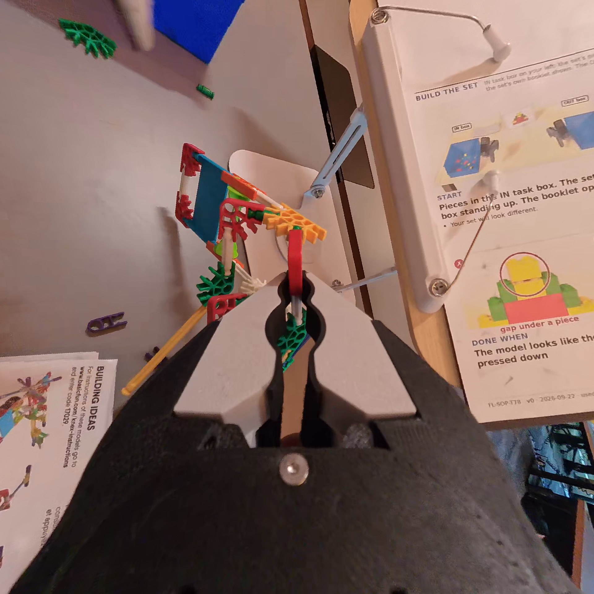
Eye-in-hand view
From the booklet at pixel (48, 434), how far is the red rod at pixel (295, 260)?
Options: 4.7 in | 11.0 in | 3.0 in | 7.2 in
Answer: 7.2 in
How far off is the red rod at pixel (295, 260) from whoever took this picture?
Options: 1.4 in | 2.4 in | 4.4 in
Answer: 4.4 in
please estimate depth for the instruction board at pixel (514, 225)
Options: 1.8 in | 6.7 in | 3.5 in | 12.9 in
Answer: 6.7 in
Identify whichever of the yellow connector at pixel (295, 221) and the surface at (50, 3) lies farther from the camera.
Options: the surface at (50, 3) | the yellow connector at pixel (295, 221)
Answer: the surface at (50, 3)
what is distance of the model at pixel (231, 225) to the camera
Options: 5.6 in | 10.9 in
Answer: 5.6 in
